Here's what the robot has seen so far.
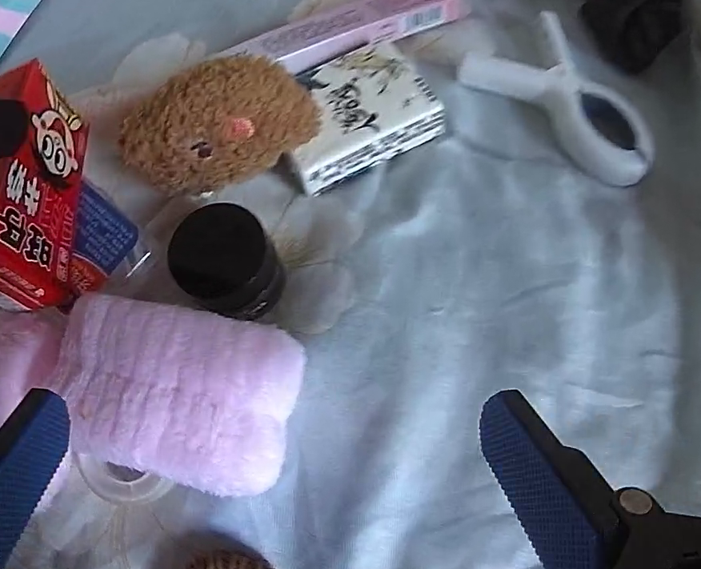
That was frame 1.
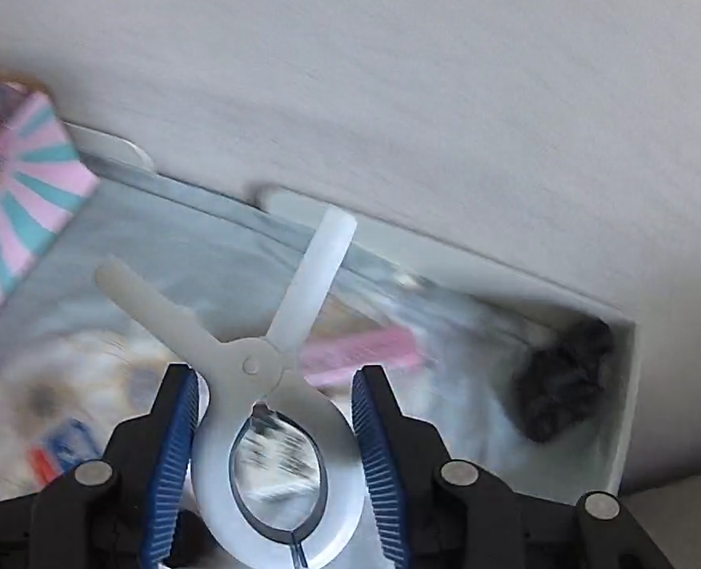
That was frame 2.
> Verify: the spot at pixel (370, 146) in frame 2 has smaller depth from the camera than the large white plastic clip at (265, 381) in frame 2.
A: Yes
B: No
B: No
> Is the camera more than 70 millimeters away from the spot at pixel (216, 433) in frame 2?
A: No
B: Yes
B: Yes
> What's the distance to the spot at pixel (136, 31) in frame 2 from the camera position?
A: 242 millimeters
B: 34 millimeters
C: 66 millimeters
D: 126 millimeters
A: 242 millimeters
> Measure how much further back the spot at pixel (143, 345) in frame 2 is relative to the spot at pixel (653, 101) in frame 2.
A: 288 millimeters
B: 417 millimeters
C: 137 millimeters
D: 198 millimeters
C: 137 millimeters
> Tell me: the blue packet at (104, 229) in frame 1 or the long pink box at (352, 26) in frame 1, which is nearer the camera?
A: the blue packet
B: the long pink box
A: the blue packet
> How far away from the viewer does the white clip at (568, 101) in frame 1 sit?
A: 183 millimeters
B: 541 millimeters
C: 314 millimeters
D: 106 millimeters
A: 183 millimeters
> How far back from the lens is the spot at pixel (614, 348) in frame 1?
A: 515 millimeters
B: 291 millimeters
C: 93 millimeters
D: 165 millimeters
D: 165 millimeters
